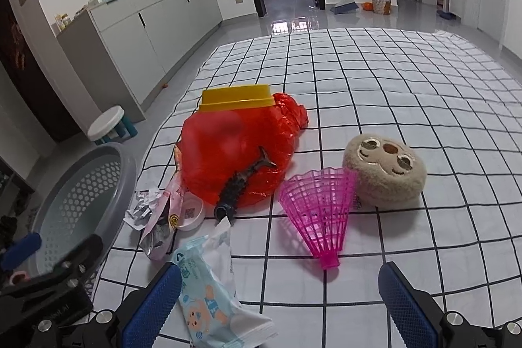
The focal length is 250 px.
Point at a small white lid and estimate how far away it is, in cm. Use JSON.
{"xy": [193, 208], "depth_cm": 22.5}
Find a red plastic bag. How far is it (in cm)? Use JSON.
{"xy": [220, 144], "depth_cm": 20.3}
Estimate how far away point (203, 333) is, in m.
0.136
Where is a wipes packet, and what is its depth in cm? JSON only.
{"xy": [222, 327], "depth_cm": 13.4}
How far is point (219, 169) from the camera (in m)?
0.214
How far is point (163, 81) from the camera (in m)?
1.481
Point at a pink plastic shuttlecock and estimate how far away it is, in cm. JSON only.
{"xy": [315, 199], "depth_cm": 18.0}
